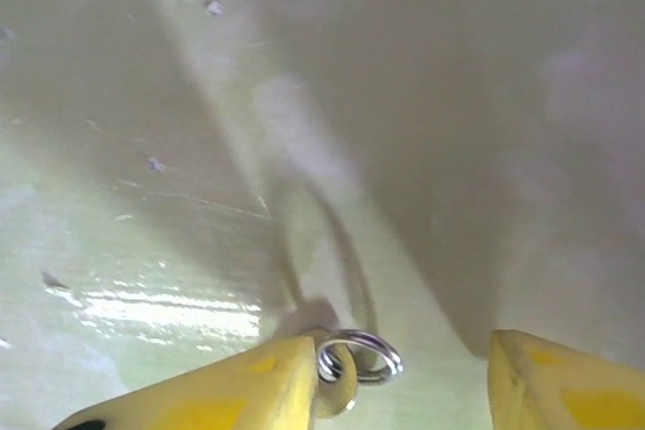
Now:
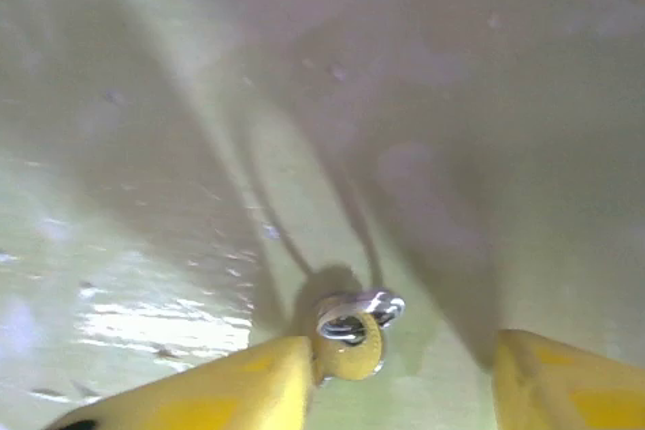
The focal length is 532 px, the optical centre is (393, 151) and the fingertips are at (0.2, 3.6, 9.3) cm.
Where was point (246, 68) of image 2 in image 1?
[130, 4]
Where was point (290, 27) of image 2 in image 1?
out of view
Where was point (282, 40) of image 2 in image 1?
out of view
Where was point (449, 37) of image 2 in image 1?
out of view
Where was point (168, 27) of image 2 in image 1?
out of view
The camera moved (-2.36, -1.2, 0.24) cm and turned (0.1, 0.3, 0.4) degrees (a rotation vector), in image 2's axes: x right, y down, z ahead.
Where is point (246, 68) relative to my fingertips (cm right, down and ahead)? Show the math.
Same point in image 1: (130, 4)
Lens distortion: small
Corrected for the turn = (130, 4) rotated by (-0.1, -0.3, -0.4) degrees = (126, 6)
Disparity in x = 126 − 246 = -120 px
Pixels from centre = 126 − 393 = -267 px
Depth = (focal length × move right − pixels from centre × move ahead) / disparity = (532 × (-2.36) − (-267) × 0.24) / (-120) = (-1255.52 − (-64.08)) / (-120) = -1191.44 / (-120) = 9.9 cm
Right of the camera = (x − centre x) × depth / focal length = (246 − 393) × 9.9 / 532 = -2.7 cm
Down from the camera = (y − centre y) × depth / focal length = (68 − 151) × 9.9 / 532 = -1.5 cm
Offset = (right, down, depth) − fingertips = (-2.7, -1.5, 9.9) − (0.2, 3.6, 9.3) = (-2.9, -5.1, 0.6) cm
Would closing now pinch that exact spot? no
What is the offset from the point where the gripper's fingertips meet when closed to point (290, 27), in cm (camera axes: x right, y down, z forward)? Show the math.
Same point in image 1: out of view, so can't triangulate
Estimated depth ≈ 9.5 cm
Right of the camera = (x − centre x) × depth / focal length = (290 − 393) × 9.5 / 532 = -1.8 cm
Down from the camera = (y − centre y) × depth / focal length = (27 − 151) × 9.5 / 532 = -2.2 cm
Offset = (right, down, depth) − fingertips = (-1.8, -2.2, 9.5) − (0.2, 3.6, 9.3) = (-2.0, -5.8, 0.2) cm
Would closing now pinch that exact spot? no
